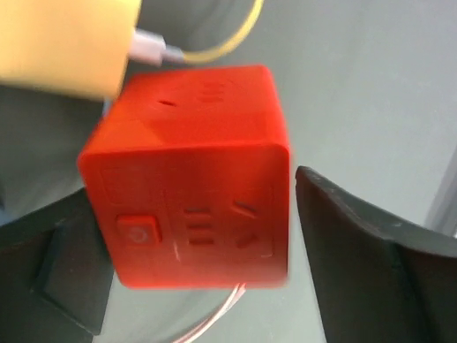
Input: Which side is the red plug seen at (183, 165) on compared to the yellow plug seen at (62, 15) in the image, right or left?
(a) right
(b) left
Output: a
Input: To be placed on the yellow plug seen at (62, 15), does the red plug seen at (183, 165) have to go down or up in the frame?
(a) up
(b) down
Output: a
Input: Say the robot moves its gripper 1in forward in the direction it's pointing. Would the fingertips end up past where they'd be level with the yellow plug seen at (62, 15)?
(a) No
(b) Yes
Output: b
